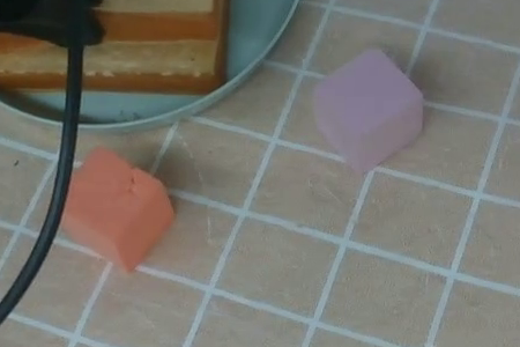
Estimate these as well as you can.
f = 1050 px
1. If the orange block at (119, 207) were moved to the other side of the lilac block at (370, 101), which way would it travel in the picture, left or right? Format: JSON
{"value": "right"}
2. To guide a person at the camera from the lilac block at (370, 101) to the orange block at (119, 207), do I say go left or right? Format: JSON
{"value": "left"}
